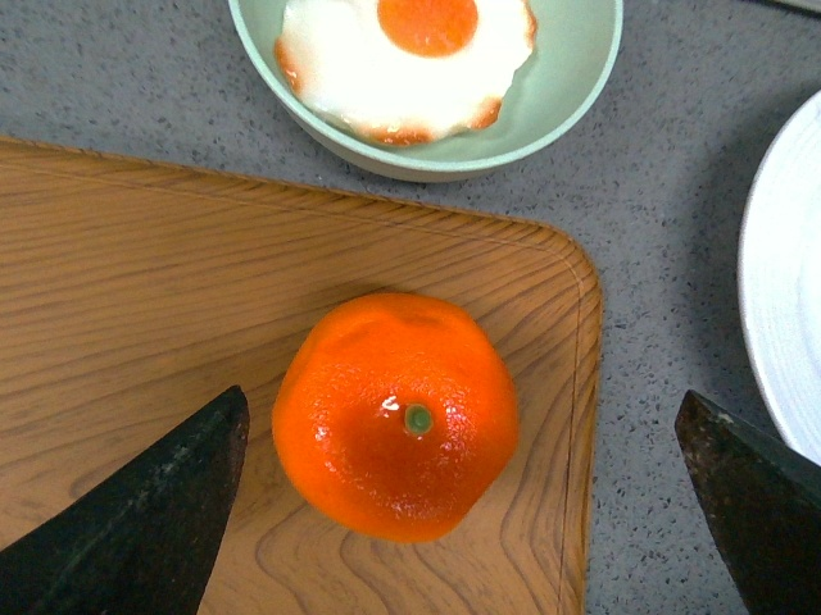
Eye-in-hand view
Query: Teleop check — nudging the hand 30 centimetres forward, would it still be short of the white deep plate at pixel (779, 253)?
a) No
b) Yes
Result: a
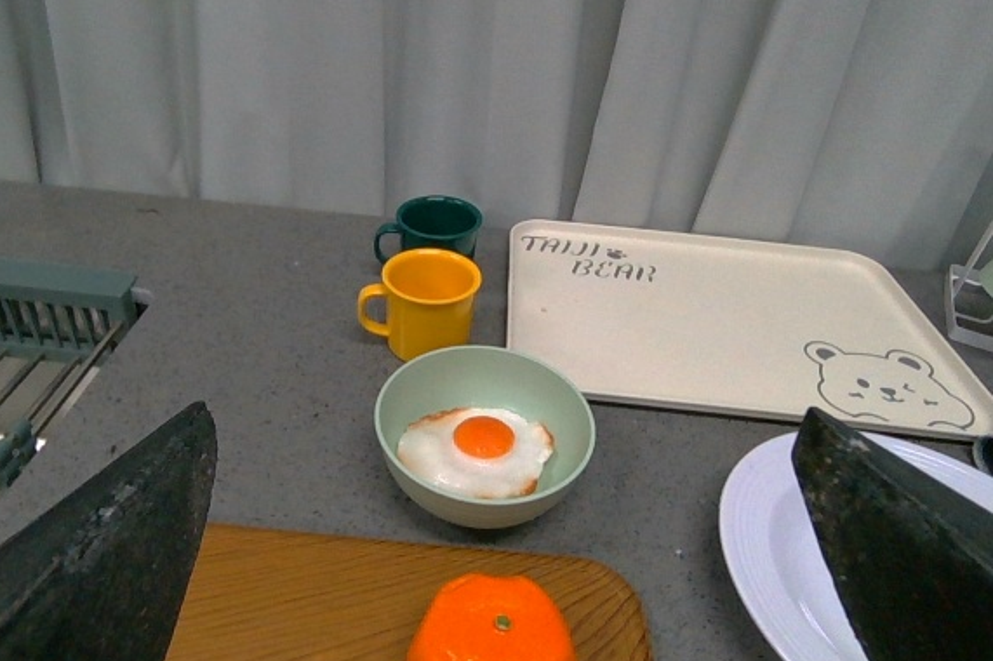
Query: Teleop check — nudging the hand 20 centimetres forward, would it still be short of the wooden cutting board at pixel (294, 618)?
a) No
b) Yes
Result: a
